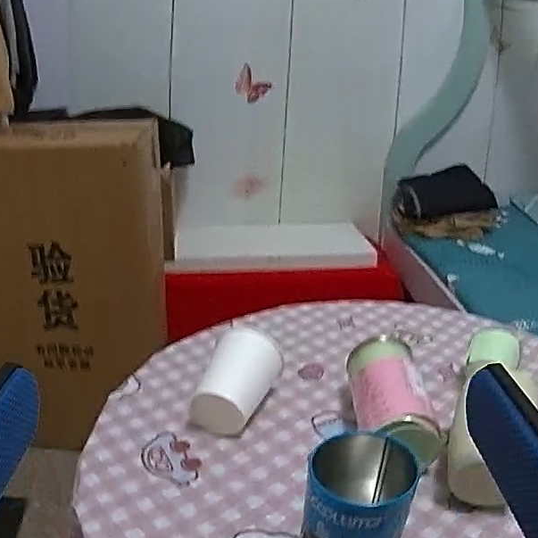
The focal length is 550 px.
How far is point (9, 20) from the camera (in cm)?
140.7
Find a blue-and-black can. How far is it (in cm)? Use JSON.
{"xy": [363, 479], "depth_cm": 29.6}
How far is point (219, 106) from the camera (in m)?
1.819
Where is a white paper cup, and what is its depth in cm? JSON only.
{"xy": [244, 366], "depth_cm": 48.5}
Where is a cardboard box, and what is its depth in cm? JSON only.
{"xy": [61, 205], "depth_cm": 113.0}
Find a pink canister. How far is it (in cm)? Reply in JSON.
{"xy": [387, 390], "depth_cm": 43.2}
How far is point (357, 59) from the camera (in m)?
1.815
